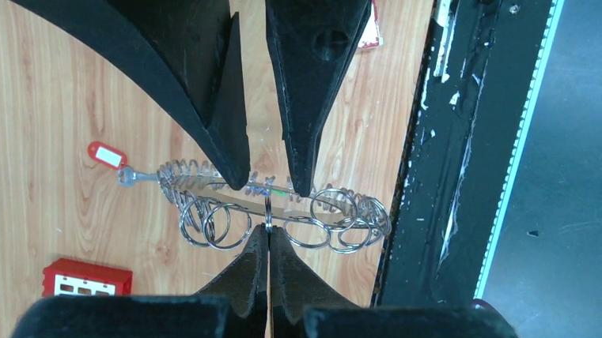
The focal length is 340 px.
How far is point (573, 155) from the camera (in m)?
0.398
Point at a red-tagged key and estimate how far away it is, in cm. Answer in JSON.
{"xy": [104, 154], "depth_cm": 40.4}
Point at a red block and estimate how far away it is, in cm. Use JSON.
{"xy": [77, 278], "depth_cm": 41.1}
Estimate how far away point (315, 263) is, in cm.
43.7
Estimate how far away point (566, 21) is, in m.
0.365
